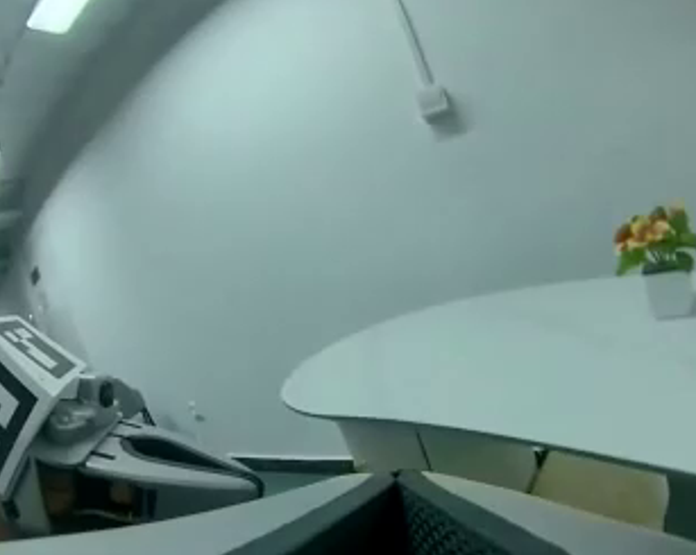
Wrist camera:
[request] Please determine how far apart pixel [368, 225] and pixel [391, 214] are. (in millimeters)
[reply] around 88 millimetres
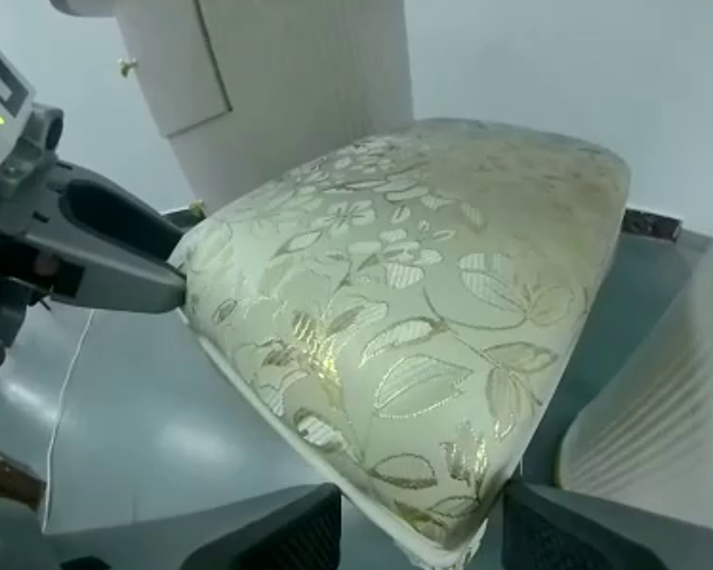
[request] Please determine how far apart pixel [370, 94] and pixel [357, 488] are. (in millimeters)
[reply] around 422 millimetres
